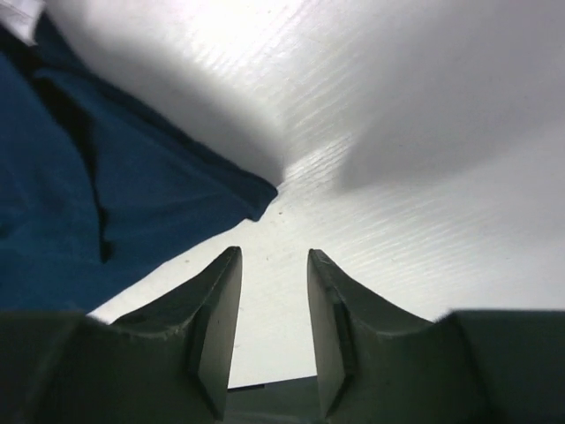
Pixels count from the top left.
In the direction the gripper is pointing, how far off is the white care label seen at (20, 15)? 0.073m
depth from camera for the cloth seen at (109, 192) 0.197m
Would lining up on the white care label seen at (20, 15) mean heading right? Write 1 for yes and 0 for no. 0
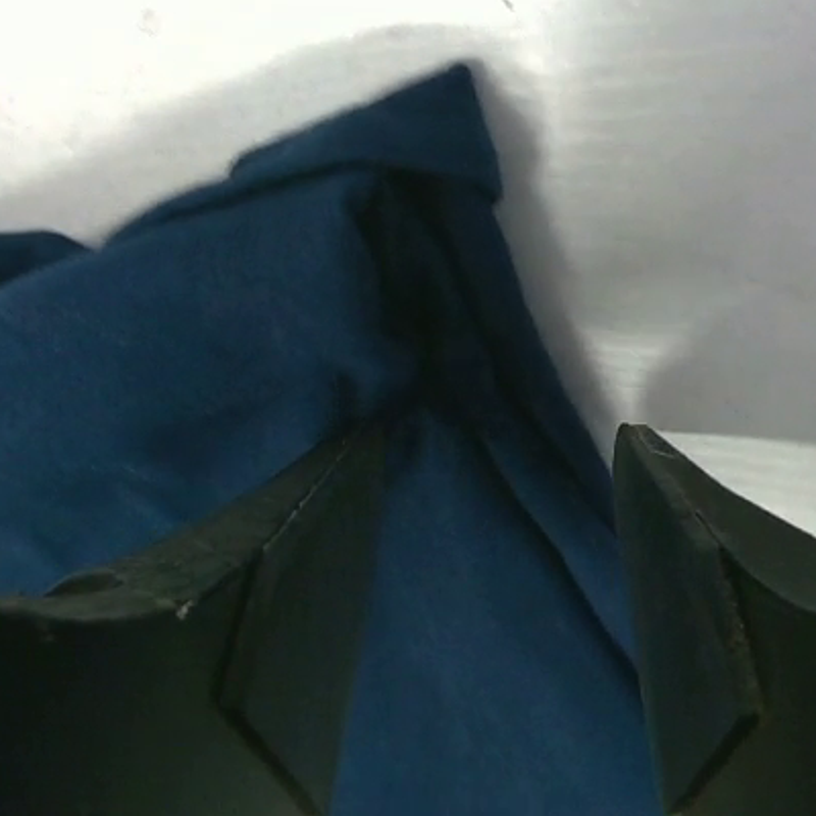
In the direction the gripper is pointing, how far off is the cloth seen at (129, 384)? 0.007m
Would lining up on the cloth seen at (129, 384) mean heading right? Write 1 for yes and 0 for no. 0
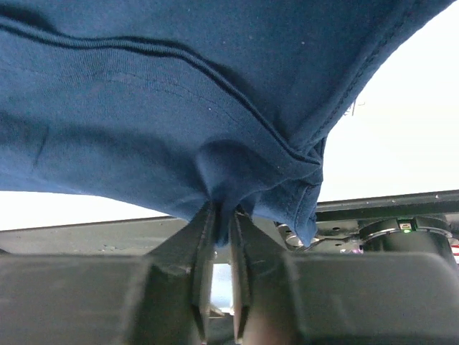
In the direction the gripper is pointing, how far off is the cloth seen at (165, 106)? 0.022m
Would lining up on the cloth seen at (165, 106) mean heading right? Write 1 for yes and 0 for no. 0
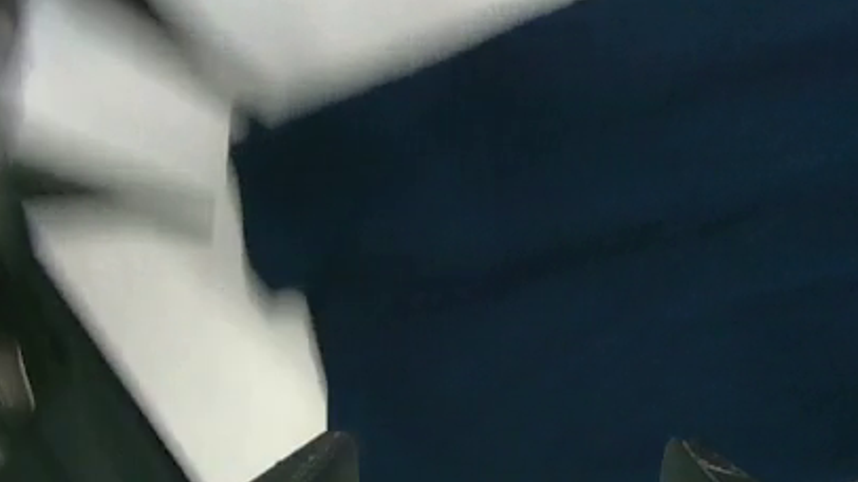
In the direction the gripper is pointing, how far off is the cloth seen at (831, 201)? 0.148m
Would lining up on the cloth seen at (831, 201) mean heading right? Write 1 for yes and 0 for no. 1
